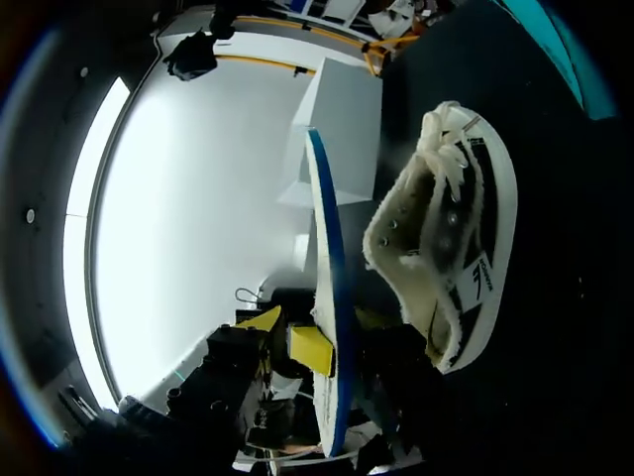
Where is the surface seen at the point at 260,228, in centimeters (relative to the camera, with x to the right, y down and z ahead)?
(-42.8, -5.1, 152.2)

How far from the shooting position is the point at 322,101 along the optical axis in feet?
1.07

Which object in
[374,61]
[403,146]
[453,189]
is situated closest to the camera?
[453,189]

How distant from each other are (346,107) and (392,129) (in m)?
0.10

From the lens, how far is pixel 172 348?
1.26m

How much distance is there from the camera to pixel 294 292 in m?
0.21

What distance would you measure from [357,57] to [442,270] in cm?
226.4

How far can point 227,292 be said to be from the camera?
1450 mm

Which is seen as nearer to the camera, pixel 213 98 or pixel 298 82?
pixel 213 98

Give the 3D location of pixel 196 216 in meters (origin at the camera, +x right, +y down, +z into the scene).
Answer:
(-0.906, -0.140, 1.382)

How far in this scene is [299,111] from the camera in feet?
1.91

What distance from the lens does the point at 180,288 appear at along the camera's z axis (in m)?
1.34

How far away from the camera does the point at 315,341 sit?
0.11 metres

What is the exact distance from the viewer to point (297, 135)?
0.65 metres

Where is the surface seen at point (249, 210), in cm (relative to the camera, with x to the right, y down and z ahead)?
(-51.0, -18.4, 149.9)

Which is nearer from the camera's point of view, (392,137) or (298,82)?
(392,137)

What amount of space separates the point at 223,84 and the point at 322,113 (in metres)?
1.77

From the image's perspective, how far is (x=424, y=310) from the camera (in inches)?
6.86

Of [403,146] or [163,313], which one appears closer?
[403,146]

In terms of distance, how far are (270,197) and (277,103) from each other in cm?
84.2

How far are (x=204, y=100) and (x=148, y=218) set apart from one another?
3.606 feet

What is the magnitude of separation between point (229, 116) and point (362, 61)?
4.610ft

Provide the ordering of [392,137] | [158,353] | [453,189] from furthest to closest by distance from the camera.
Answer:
[158,353] → [392,137] → [453,189]
